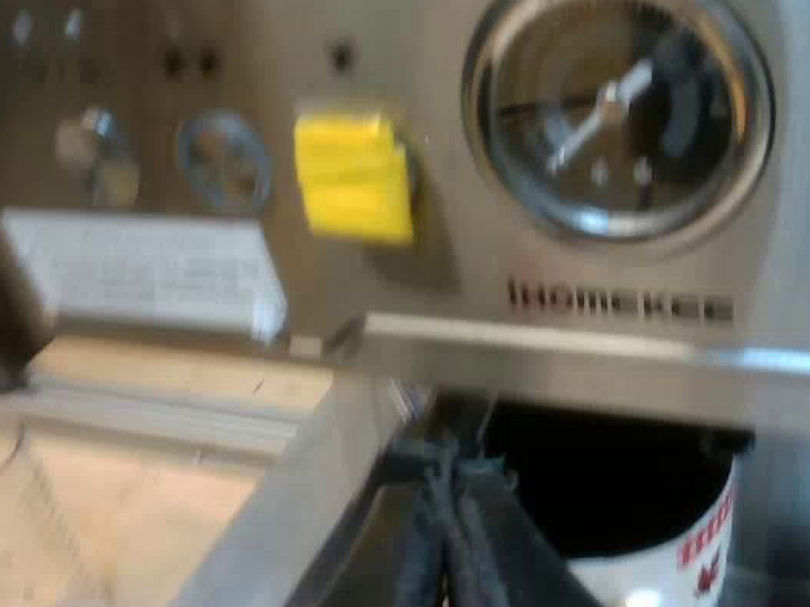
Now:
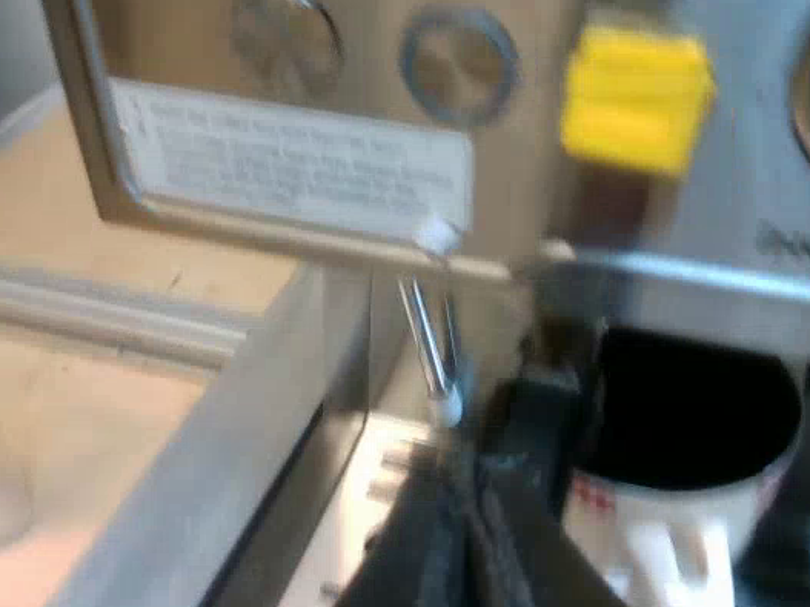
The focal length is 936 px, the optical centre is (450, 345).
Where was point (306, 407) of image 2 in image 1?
[343, 494]
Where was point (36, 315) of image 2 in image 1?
[132, 433]
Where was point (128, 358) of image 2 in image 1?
[208, 464]
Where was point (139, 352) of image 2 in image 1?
[218, 458]
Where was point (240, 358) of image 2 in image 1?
[287, 453]
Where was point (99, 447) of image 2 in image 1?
[177, 549]
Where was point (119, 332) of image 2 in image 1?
[201, 441]
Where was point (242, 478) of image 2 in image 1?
[279, 565]
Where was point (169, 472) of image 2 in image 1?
[215, 564]
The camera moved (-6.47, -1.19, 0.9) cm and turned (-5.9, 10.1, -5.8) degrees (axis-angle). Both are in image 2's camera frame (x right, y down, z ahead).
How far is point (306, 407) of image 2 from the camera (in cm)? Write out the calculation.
Match in image 1: (343, 494)
Lens distortion: small
Corrected for the turn = (343, 494) rotated by (5.9, -10.1, 5.8) degrees = (163, 380)
Shift in x = 163 − 306 = -143 px
Pixels from centre = 163 − 450 = -287 px
Depth = (focal length × move right − pixels from centre × move ahead) ÷ shift = (936 × (-6.47) − (-287) × 0.9) ÷ (-143) = (-6055.92 − (-258.3)) ÷ (-143) = -5797.62 ÷ (-143) = 40.5 cm
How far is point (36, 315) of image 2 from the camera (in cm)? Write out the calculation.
Match in image 1: (132, 433)
Lens distortion: small
Corrected for the turn = (132, 433) rotated by (5.9, -10.1, 5.8) degrees = (-68, 296)
Shift in x = -68 − 36 = -104 px
Pixels from centre = -68 − 450 = -518 px
Depth = (focal length × move right − pixels from centre × move ahead) ÷ shift = (936 × (-6.47) − (-518) × 0.9) ÷ (-104) = (-6055.92 − (-466.2)) ÷ (-104) = -5589.72 ÷ (-104) = 53.7 cm
